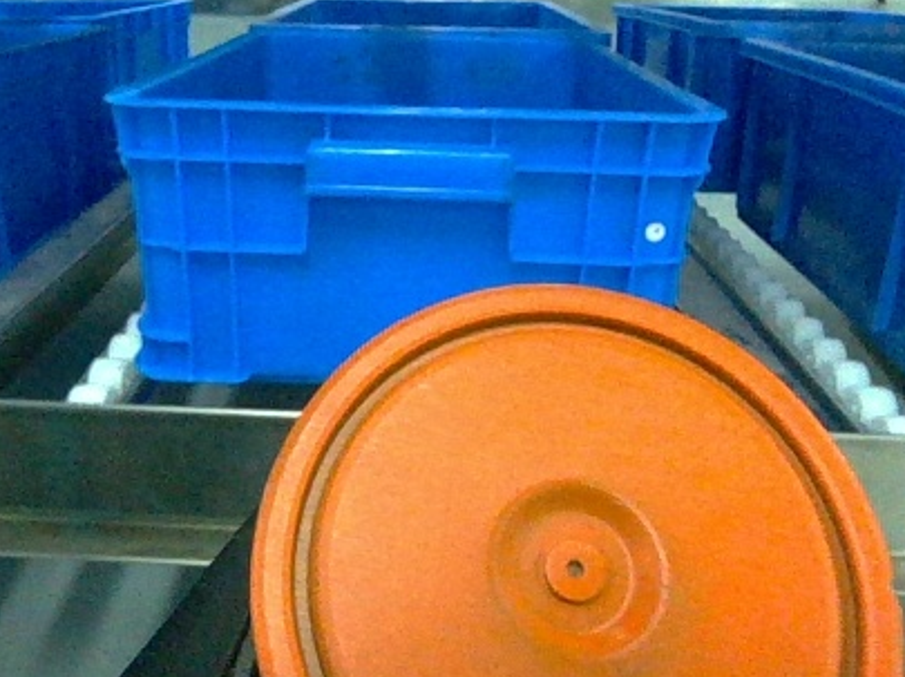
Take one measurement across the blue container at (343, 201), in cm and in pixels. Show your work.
Actual span ≈ 28.8 cm
Endpoints: (138, 207), (694, 191)
Span in pixels = √((694 − 138)² + (207 − 191)²) = 556 px
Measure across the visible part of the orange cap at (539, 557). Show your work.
Actual span ≈ 4.7 cm
Endpoints: (255, 557), (888, 557)
Span in pixels = 888 − 255 = 633 px
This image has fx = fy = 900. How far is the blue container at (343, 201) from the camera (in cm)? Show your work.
Distance = focal length × actual span / span in pixels = 900 × 28.8 / 556 = 46.6 cm
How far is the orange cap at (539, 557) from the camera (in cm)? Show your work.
Distance = focal length × actual span / span in pixels = 900 × 4.7 / 633 = 6.7 cm
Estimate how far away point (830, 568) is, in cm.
6.6
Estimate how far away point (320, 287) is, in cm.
48.1
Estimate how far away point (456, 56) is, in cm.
83.9
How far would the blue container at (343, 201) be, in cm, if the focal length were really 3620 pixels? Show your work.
Distance = focal length × actual span / span in pixels = 3620 × 28.8 / 556 = 187.5 cm
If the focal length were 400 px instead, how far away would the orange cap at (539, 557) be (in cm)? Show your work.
Distance = focal length × actual span / span in pixels = 400 × 4.7 / 633 = 3.0 cm
